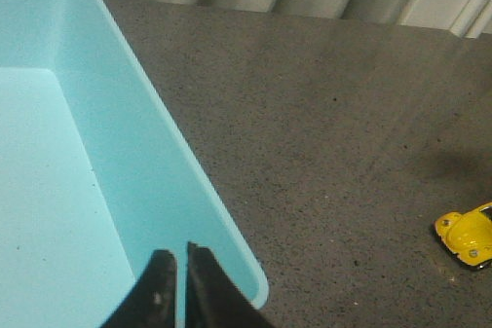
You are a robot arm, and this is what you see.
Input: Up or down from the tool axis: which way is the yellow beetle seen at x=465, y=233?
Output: Down
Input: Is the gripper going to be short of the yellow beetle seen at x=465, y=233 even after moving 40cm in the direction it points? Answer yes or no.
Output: No
